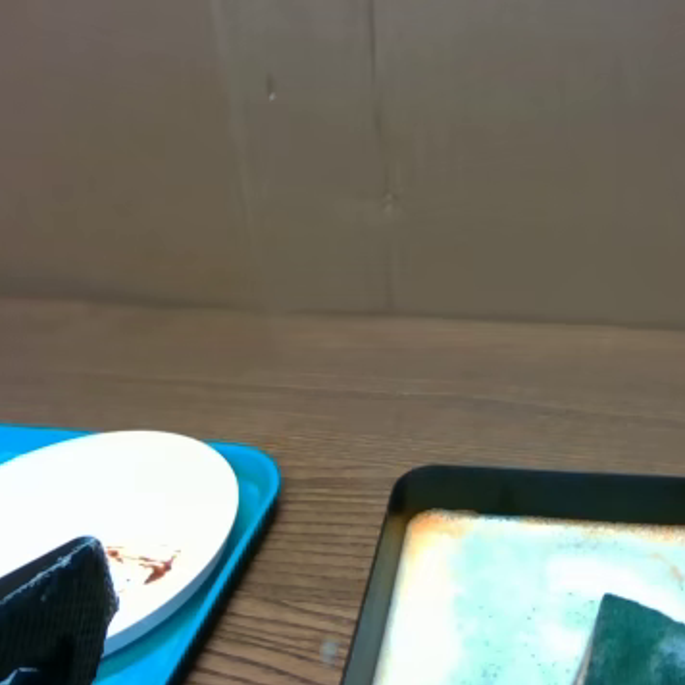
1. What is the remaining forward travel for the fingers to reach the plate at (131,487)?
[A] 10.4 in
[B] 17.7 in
A
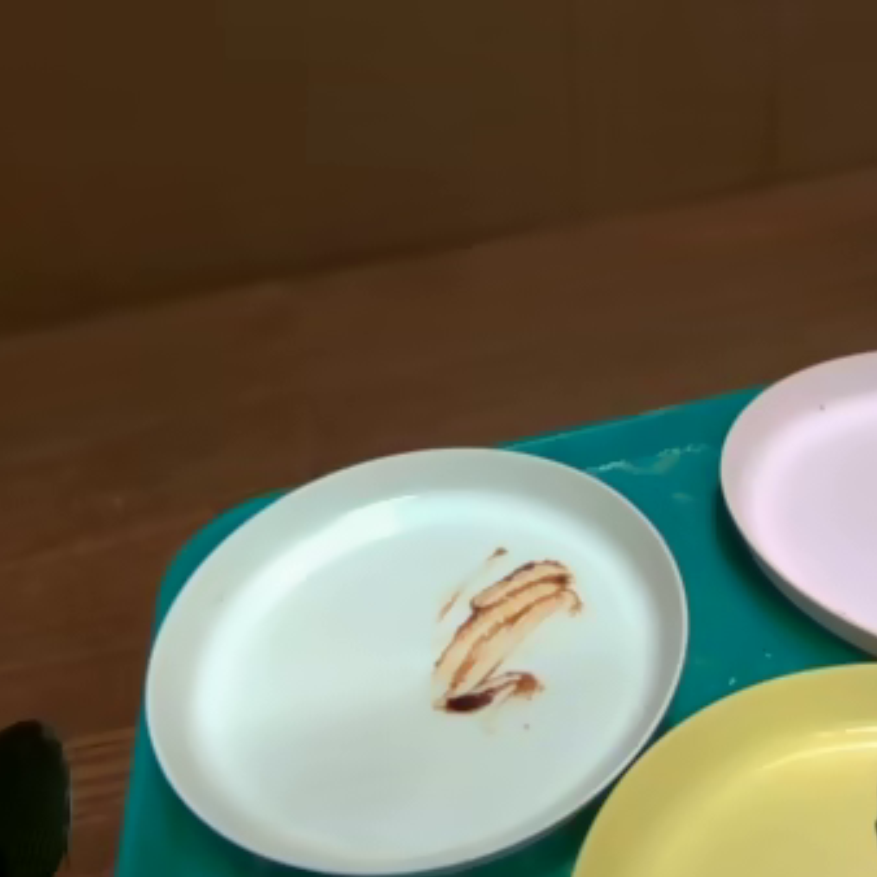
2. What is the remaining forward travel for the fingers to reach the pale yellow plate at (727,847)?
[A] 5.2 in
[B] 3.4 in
B
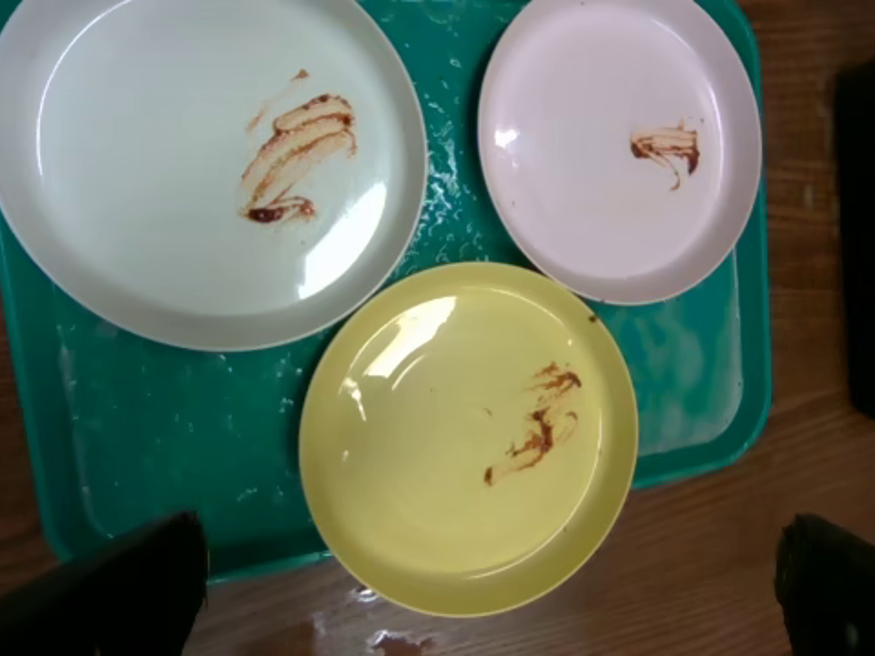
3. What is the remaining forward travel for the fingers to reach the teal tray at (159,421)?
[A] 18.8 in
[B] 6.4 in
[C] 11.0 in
B
